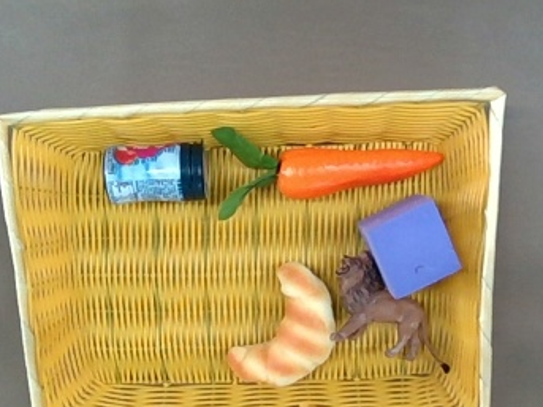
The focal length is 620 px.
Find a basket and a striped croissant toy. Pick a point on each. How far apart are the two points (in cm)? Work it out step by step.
Basket: pixel (140, 295), depth ≈ 55.4 cm
Striped croissant toy: pixel (301, 346), depth ≈ 52.8 cm
Difference across the image ≈ 15.2 cm
Depth difference = 55.4 − 52.8 = 2.6 cm
Straight-line distance = √(difference across the image² + depth difference²) = √(15.2² + 2.6²) = 15.4 cm
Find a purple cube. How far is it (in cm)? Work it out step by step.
Position in the image: (407, 236)
Edges: (392, 206), (430, 285)
Apparent size = √((430 − 392)² + (285 − 206)²) = 88 px
Physical size ≈ 7.0 cm
Depth = focal length × physical size / apparent size = 620 × 7.0 / 88 = 49.3 cm
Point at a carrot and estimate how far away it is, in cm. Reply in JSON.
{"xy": [309, 173], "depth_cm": 50.0}
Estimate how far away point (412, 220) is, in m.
0.482
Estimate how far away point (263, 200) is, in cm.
53.8
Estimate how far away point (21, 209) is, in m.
0.487
